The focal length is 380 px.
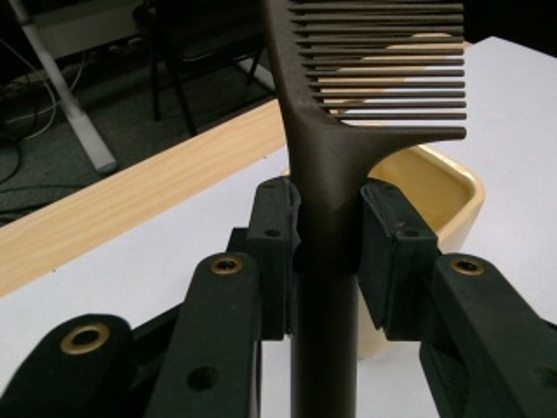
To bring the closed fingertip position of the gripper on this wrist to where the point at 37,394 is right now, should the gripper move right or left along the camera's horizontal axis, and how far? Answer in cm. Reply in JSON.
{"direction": "left", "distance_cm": 4.8}

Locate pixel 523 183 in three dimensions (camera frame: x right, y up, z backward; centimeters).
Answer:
(21.9, 2.3, -32.4)

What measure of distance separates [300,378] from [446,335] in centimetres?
5.1

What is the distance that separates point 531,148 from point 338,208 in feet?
1.140

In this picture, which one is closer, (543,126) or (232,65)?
(543,126)

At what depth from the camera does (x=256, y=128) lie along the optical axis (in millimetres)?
437

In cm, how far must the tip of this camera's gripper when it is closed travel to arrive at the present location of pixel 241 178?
24.6

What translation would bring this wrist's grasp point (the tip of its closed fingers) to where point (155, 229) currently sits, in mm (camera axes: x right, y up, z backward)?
(-117, -15, -207)

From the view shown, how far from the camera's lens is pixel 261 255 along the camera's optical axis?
0.078 meters

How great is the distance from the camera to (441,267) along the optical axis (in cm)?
7.1

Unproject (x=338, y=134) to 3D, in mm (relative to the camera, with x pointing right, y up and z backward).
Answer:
(16, 19, -99)

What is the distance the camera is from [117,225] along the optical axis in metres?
0.351

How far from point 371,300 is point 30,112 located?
1.906m

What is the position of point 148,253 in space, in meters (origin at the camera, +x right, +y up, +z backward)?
(-0.101, -0.035, -0.301)

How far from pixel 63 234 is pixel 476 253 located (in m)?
0.350

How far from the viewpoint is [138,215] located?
0.358 metres

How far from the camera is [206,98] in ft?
5.243

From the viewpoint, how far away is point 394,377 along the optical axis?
22.5cm

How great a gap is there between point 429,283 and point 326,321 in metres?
0.035

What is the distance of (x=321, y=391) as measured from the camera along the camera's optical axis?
10.3cm

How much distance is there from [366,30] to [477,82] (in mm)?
406

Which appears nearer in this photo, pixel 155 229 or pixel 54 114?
pixel 155 229

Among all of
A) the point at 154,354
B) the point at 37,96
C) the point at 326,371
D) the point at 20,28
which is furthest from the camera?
the point at 37,96

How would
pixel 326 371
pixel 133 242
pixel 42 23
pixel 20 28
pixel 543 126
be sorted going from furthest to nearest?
pixel 20 28, pixel 42 23, pixel 543 126, pixel 133 242, pixel 326 371

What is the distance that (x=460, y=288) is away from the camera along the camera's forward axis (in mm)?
65

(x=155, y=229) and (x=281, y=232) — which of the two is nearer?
(x=281, y=232)

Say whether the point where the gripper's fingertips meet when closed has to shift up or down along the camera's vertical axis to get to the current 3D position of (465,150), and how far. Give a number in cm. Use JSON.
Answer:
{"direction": "up", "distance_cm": 5.9}
